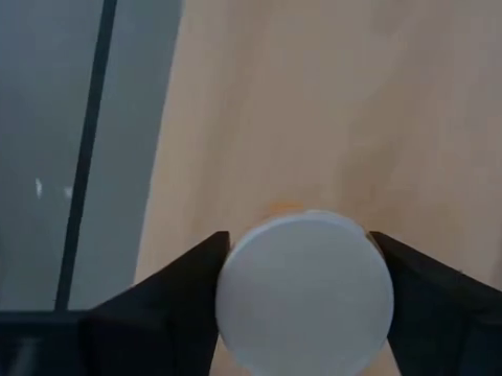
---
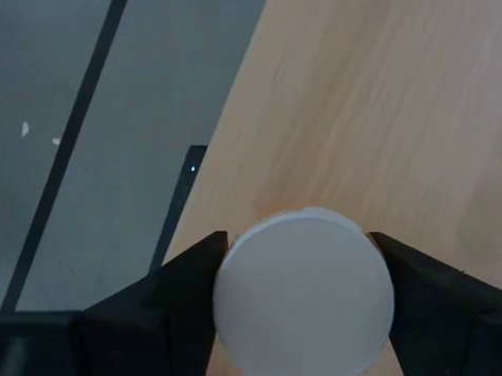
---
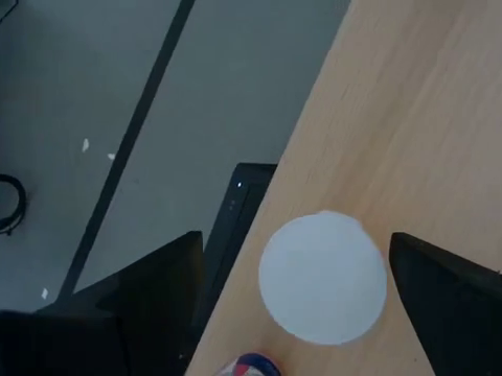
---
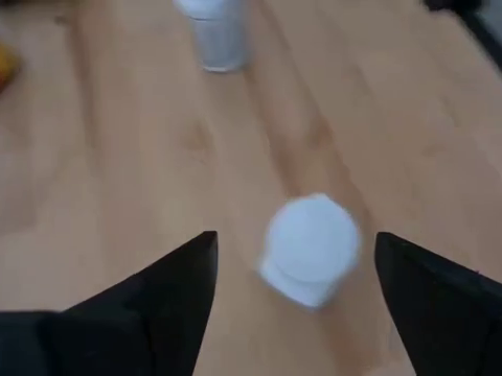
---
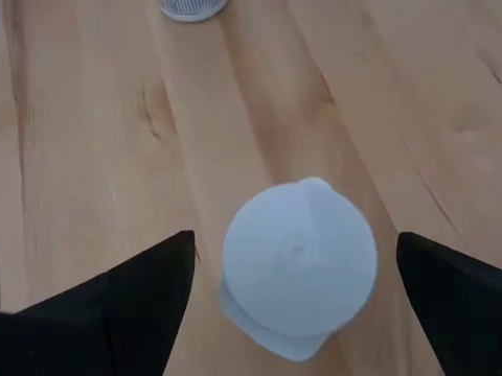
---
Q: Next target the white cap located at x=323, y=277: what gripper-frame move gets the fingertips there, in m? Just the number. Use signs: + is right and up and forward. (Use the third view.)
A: (0.01, -0.01, 0.00)
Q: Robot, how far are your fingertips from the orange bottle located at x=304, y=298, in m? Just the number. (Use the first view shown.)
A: 0.03
